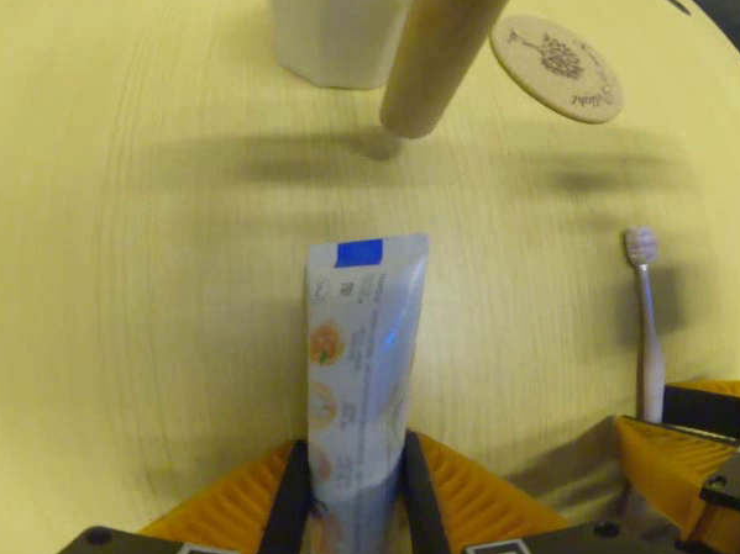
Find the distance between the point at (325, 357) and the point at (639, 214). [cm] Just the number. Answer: 19.3
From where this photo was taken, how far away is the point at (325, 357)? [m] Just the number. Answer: 0.115
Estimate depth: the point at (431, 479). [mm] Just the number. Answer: 106
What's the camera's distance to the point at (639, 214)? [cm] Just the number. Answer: 18.5
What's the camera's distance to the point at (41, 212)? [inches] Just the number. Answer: 5.2
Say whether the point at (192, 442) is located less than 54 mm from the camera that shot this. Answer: no
